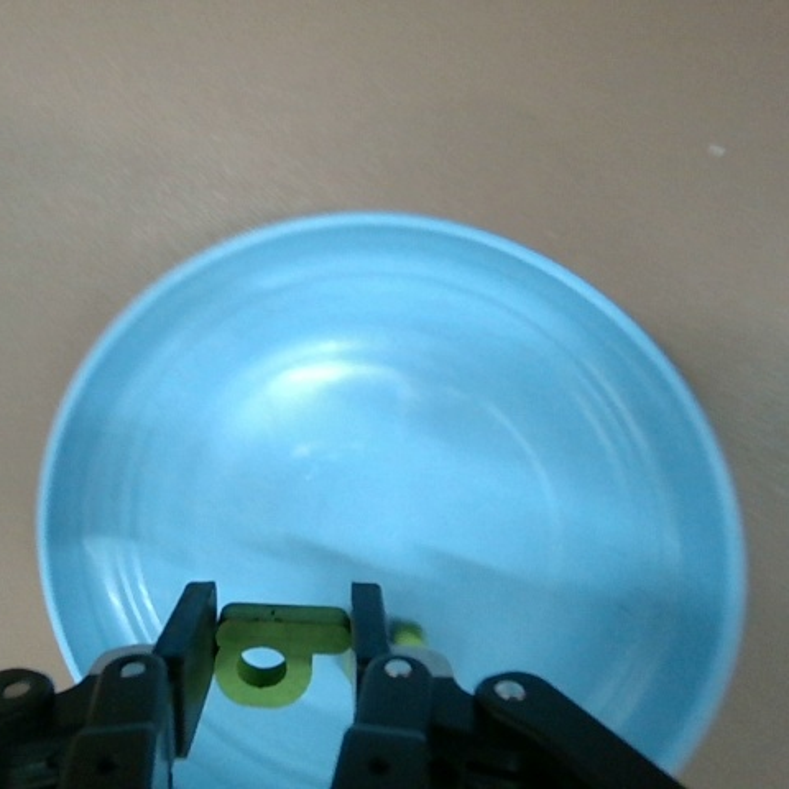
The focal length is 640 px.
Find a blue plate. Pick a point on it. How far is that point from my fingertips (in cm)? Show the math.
Where the fingertips would meet: pixel (280, 642), depth ~ 16.4 cm
Blue plate: pixel (393, 401), depth ~ 19.1 cm
Forward = object depth - fingertip depth = 19.1 - 16.4 = 2.7 cm
Right of the fingertips ~ 3.2 cm
Down from the fingertips ~ -6.2 cm
Straight-line distance = sqrt(forward**2 + right**2 + down**2) = sqrt(2.7**2 + 3.2**2 + (-6.2)**2) = 7.5 cm
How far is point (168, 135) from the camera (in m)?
0.197
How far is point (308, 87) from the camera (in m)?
0.187
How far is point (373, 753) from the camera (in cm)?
8.8
